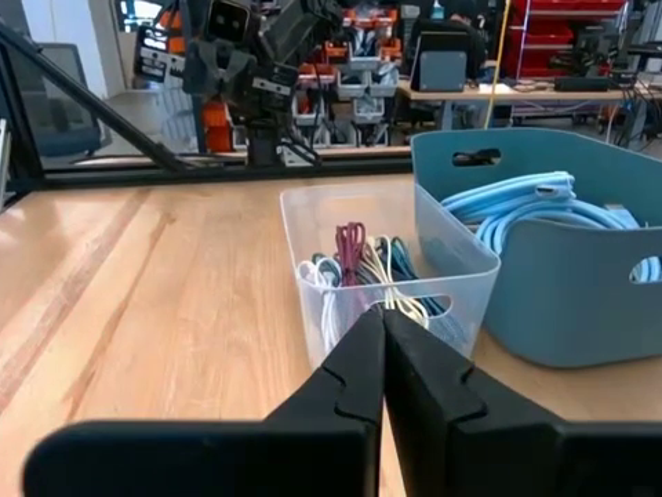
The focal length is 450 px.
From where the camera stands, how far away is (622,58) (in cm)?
239.1

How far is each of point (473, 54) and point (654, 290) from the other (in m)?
2.21

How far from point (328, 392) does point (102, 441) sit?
35mm

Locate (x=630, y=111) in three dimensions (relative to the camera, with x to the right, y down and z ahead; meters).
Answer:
(1.641, -0.751, 2.394)

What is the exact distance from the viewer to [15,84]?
0.62 m

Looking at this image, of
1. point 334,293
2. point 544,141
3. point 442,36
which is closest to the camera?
point 334,293

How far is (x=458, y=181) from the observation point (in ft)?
1.63

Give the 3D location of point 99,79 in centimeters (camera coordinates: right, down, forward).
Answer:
(-223.2, -163.2, 430.8)

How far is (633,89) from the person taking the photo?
2217 millimetres

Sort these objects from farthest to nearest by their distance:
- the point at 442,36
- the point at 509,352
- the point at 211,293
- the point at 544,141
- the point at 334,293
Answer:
1. the point at 442,36
2. the point at 544,141
3. the point at 211,293
4. the point at 509,352
5. the point at 334,293

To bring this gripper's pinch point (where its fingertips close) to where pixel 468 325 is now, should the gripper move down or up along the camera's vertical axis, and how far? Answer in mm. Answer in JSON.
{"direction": "down", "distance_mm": 34}

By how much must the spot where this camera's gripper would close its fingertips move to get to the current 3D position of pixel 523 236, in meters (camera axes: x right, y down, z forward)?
(0.108, -0.026, 0.166)

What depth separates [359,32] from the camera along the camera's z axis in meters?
2.06

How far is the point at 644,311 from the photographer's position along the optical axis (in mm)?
292

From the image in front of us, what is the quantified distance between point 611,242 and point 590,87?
243.4 cm

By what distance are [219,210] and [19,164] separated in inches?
12.59

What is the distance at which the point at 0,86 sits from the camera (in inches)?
24.08

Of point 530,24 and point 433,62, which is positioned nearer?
point 433,62

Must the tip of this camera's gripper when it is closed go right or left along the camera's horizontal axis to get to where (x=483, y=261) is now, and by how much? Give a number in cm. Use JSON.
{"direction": "right", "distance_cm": 9.7}

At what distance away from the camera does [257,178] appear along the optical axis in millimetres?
729

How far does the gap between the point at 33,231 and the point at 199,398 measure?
39.8 centimetres

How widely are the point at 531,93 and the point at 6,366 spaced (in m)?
2.41

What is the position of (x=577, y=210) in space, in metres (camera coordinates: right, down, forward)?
(0.210, -0.032, 0.376)

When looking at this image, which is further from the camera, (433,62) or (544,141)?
(433,62)

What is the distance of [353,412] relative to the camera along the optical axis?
0.06m

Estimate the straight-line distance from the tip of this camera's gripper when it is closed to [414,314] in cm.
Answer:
18.8

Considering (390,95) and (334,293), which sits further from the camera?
(390,95)
